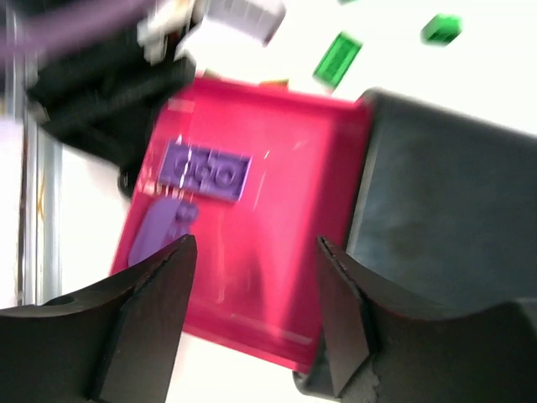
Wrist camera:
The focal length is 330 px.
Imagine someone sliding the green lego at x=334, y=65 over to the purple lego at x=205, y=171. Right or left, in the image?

left

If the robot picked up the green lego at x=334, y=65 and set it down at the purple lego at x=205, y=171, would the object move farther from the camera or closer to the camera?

closer

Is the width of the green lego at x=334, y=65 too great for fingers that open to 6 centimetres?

no

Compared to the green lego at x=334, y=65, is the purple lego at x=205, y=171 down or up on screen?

down

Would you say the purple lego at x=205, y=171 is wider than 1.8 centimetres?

yes

